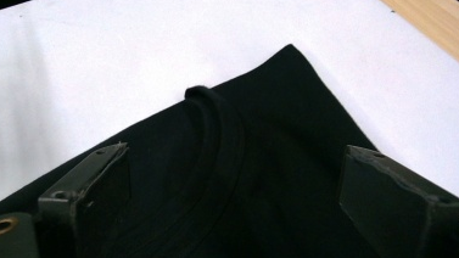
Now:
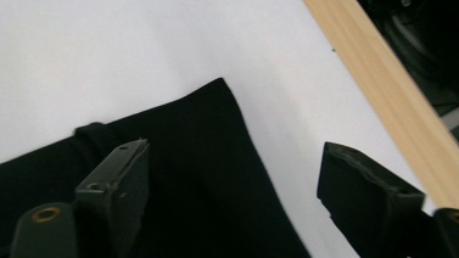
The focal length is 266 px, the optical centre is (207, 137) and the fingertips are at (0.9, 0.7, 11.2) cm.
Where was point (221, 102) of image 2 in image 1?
[295, 65]
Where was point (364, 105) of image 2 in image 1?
[437, 52]
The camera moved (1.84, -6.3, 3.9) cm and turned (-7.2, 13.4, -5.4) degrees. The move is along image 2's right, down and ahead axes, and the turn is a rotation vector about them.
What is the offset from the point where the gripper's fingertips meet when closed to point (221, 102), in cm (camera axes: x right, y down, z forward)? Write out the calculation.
In image 1: (295, 65)
Lens distortion: small
With the camera's turn undone = (295, 65) rotated by (7.2, -13.4, 5.4) degrees = (240, 38)
Parallax in y = 38 - 102 = -64 px
Pixels from centre = 38 - 137 = -99 px
Depth = (focal length × move down - pixels from centre × move ahead) / parallax = (266 × (-6.3) - (-99) × 3.9) / (-64) = (-1675.8 - (-386.1)) / (-64) = -1289.7 / (-64) = 20.2 cm
Right of the camera = (x - centre x) × depth / focal length = (221 - 207) × 20.2 / 266 = 1.1 cm
Down from the camera = (y - centre y) × depth / focal length = (102 - 137) × 20.2 / 266 = -2.7 cm
Offset = (right, down, depth) - fingertips = (1.1, -2.7, 20.2) - (0.9, 0.7, 11.2) = (0.2, -3.4, 9.0) cm
Would closing now pinch that exact spot? no
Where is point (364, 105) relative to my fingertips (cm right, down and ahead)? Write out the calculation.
In image 1: (437, 52)
Lens distortion: small
With the camera's turn undone = (437, 52) rotated by (7.2, -13.4, 5.4) degrees = (359, 47)
Parallax in y = 47 - 105 = -58 px
Pixels from centre = 47 - 137 = -90 px
Depth = (focal length × move down - pixels from centre × move ahead) / parallax = (266 × (-6.3) - (-90) × 3.9) / (-58) = (-1675.8 - (-351)) / (-58) = -1324.8 / (-58) = 22.8 cm
Right of the camera = (x - centre x) × depth / focal length = (364 - 207) × 22.8 / 266 = 13.5 cm
Down from the camera = (y - centre y) × depth / focal length = (105 - 137) × 22.8 / 266 = -2.7 cm
Offset = (right, down, depth) - fingertips = (13.5, -2.7, 22.8) - (0.9, 0.7, 11.2) = (12.6, -3.4, 11.6) cm
Would closing now pinch that exact spot? no
